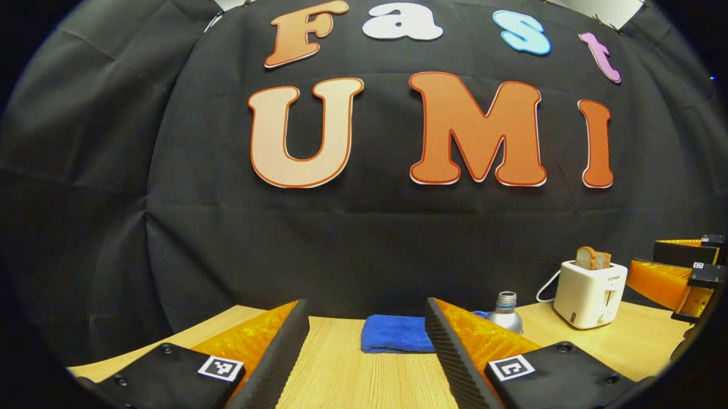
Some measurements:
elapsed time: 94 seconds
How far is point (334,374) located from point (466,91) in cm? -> about 74.8 centimetres
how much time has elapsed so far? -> 94 seconds have elapsed so far.
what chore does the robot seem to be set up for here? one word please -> toasting
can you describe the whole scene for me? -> a gripper with two orange and black fingers is held over a light wooden table, with a blue cloth, a silvery bottle-like object and a white toaster holding bread on it. behind the table hangs a black fabric backdrop with big colorful letters on it. part of another orange and black gripper shows at the right edge.
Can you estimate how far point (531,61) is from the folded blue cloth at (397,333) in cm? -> about 90.2 centimetres
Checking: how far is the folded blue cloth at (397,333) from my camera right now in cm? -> about 47.3 centimetres
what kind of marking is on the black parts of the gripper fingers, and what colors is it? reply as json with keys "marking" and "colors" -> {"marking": "square fiducial tag", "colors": ["black", "white"]}
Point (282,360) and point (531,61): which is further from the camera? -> point (531,61)
